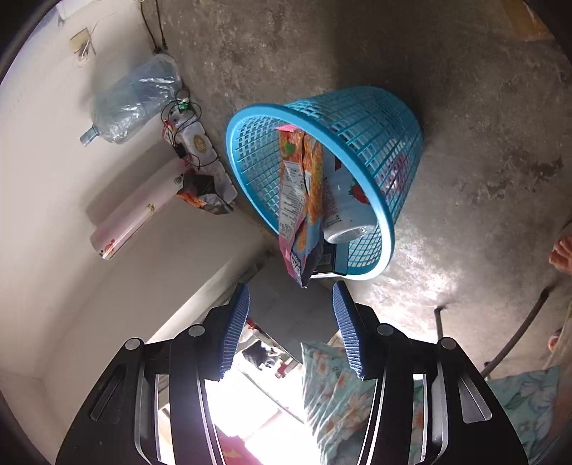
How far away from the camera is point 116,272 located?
44.62 inches

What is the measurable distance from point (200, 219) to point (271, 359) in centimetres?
109.2

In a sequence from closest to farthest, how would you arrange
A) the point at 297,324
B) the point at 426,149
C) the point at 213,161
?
1. the point at 426,149
2. the point at 213,161
3. the point at 297,324

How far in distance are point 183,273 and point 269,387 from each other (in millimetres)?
1753

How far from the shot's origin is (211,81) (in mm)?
528

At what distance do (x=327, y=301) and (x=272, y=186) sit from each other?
2.959 feet

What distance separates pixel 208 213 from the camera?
1.306 meters

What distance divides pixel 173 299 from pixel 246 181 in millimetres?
1039

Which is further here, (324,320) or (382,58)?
(324,320)

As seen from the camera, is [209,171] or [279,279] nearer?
[209,171]

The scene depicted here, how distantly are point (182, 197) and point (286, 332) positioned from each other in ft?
2.846

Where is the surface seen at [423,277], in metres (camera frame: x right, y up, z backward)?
(0.335, -0.109, -0.486)

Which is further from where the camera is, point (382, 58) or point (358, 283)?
point (358, 283)

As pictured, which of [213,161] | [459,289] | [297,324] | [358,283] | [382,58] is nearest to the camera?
[382,58]

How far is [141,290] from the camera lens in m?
1.086

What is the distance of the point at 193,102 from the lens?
2.365 ft

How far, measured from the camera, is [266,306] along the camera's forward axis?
1.148 metres

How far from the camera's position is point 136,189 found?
938 mm

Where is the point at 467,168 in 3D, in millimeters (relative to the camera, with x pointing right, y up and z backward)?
(255, 98, -236)

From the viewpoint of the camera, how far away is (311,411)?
0.353 meters

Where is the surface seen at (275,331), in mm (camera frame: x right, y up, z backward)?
(-96, -506, -1081)

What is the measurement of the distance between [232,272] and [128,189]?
810 mm

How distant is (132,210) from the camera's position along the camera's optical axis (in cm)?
90.9
